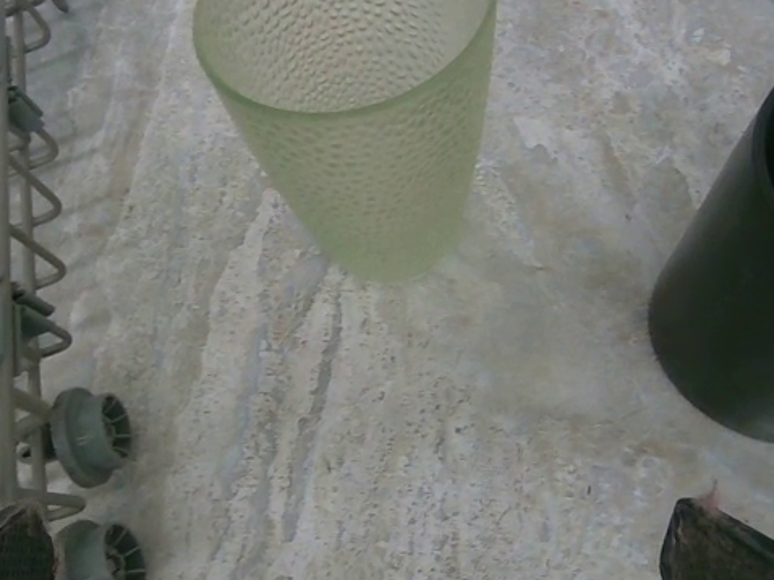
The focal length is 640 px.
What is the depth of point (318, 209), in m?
0.191
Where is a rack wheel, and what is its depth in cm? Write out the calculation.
Location: (89, 426)
Edges: (91, 394), (91, 486)
Size in pixels = 486 - 394 = 92 px
Actual size: about 3.2 cm
Distance = focal length * actual size / size in pixels = 640 * 3.2 / 92 = 22.3 cm
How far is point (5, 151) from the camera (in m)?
0.209
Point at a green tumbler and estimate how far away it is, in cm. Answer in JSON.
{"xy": [345, 28], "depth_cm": 20.6}
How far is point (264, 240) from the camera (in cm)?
27.1
